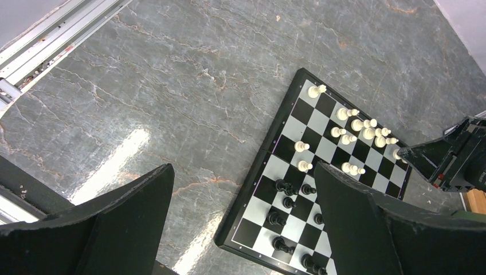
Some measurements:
Operator: What lateral offset separates the white pawn at column 314, row 91 from the gripper's fingertips?
A) right by 11 centimetres
B) left by 11 centimetres
Robot: A) right by 11 centimetres
Operator: Robot, how far forward along the tool axis is the white pawn at column 314, row 91 from your fingertips?
A) 35 centimetres
B) 21 centimetres
Robot: B) 21 centimetres
Operator: Tell the distance of the fingers tips to the cream-white pawn at column 345, row 113.
A) 29 centimetres
B) 15 centimetres
C) 4 centimetres
D) 7 centimetres
Robot: A) 29 centimetres
Operator: State whether the small black-and-white chequered chessboard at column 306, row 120 appears left or right of the gripper.
A) right
B) left
Robot: A) right
